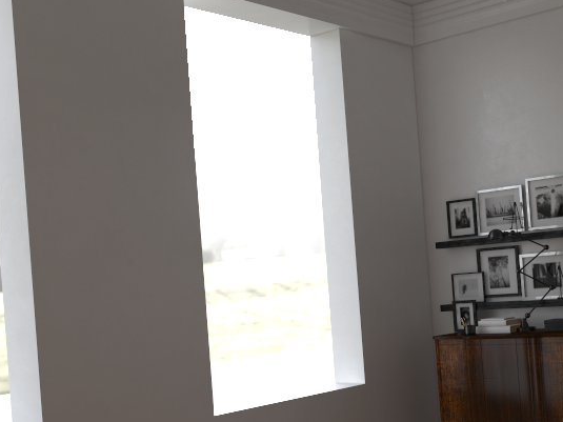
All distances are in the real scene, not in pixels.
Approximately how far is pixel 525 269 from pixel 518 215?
0.44 meters

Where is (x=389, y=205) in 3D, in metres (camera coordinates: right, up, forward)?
(0.89, 0.04, 7.66)

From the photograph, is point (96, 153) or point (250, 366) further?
point (250, 366)

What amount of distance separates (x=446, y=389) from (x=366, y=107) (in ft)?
7.63

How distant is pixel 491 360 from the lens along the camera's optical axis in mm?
6790

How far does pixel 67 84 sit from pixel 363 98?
285 cm

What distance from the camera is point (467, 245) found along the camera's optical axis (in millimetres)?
7544

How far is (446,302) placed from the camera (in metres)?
7.86

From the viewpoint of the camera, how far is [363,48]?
300 inches

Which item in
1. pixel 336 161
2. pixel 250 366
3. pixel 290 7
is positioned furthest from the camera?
pixel 250 366

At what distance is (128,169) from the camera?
566 centimetres

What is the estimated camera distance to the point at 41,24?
5.31 metres

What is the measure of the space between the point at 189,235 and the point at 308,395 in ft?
5.21

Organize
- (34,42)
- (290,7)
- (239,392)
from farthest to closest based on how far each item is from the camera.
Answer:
(239,392) > (290,7) > (34,42)

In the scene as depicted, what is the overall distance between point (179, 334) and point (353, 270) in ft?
6.27

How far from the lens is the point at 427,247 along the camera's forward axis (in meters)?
8.00

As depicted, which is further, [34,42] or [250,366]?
[250,366]

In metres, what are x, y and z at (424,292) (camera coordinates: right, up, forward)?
(1.22, -0.69, 7.92)

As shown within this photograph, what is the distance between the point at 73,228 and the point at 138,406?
3.69ft

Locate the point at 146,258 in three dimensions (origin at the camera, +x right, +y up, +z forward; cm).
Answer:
(-82, -29, 568)

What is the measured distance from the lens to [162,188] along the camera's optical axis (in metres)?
5.84

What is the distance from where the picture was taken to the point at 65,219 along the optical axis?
5273 mm

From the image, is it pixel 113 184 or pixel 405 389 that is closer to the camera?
pixel 113 184
